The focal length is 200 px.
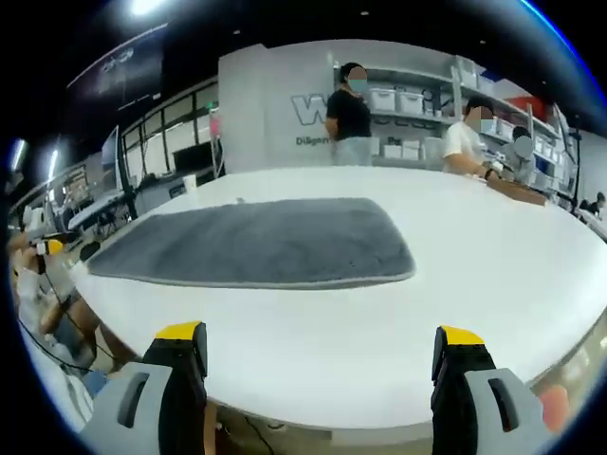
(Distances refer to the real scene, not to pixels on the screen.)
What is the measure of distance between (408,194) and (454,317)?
0.474 metres

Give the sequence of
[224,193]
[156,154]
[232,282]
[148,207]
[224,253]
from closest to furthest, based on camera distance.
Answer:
[232,282] < [224,253] < [224,193] < [148,207] < [156,154]

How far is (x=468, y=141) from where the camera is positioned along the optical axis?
3.210 ft

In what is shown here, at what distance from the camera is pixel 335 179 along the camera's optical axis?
0.779 m

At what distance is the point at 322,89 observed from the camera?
2.237 m

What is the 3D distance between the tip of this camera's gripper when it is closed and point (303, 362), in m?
0.055

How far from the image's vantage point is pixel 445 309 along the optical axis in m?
0.173

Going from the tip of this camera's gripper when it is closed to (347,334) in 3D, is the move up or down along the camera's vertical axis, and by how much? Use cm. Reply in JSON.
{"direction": "down", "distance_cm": 3.4}

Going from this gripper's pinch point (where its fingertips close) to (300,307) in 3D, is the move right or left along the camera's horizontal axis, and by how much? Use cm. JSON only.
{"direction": "left", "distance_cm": 2.6}

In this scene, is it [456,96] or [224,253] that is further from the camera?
[456,96]

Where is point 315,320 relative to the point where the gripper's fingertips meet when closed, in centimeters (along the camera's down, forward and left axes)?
(2.7, 5.7, 1.0)

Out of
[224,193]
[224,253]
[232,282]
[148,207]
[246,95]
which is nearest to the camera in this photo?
[232,282]

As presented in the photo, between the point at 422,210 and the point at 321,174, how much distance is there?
0.564m

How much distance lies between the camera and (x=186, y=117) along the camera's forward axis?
2.837 meters

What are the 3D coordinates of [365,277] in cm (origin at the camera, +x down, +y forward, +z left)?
(4.8, 22.8, -6.1)

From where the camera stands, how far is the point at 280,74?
7.041 ft

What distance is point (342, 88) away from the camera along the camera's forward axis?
131.8cm

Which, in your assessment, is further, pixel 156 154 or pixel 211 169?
pixel 156 154

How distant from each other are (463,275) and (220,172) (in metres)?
3.100

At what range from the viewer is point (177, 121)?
2.887 metres

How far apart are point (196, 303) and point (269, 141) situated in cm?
287.2

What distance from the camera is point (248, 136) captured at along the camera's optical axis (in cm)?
253.1

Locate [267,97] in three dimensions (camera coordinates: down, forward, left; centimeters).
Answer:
(-199.3, 229.8, 65.5)

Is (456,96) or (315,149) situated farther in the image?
(315,149)

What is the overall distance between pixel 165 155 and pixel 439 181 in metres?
4.779

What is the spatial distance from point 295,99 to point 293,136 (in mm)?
583

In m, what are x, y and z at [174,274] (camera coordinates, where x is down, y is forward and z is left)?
(0.057, 0.248, 0.211)
